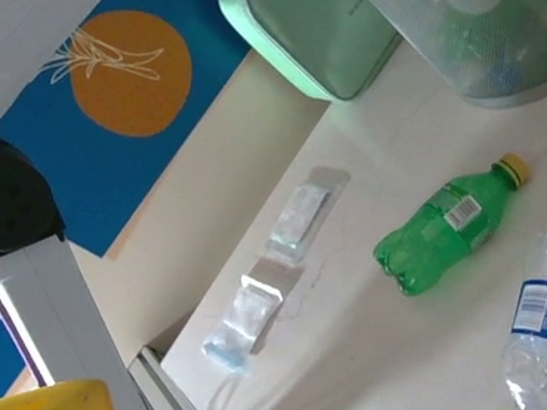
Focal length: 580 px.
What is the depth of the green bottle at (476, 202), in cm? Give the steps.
Real size ≈ 16.1 cm
Edges: (393, 276), (524, 161)
Apparent size = √((524 - 393)² + (276 - 161)²) = 174 px
Depth = focal length × real size / apparent size = 580 × 16.1 / 174 = 53.7 cm
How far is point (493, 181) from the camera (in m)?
0.528
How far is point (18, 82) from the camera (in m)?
0.387
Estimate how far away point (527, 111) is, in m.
0.597
